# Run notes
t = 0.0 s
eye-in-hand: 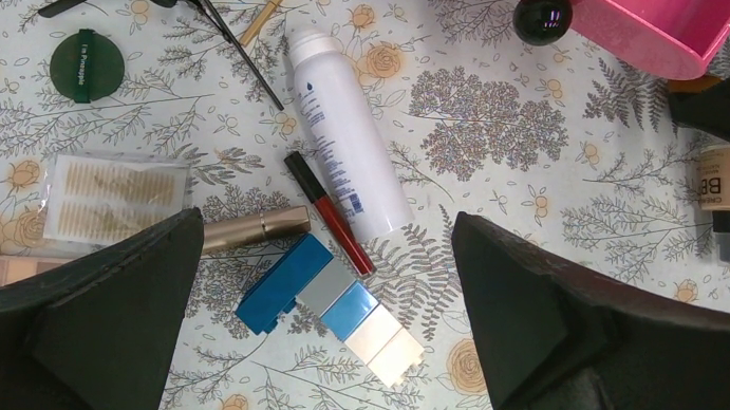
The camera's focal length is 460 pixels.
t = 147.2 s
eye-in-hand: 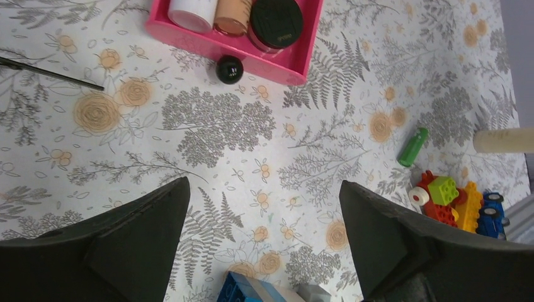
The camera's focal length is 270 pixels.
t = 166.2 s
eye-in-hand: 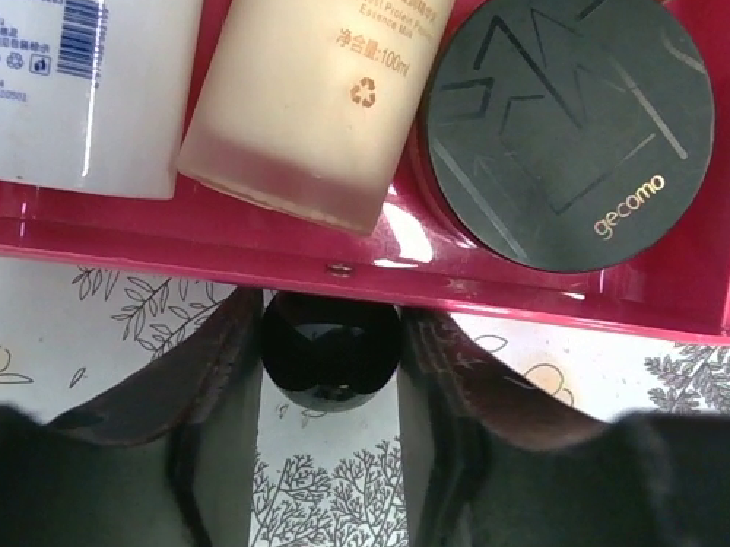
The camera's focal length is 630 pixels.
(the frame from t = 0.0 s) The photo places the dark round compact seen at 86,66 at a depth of 32.1 cm.
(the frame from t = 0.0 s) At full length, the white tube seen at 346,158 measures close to 15.5 cm.
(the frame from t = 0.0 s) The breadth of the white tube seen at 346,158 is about 4.3 cm.
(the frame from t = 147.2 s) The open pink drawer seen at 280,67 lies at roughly 28.8 cm from the camera.
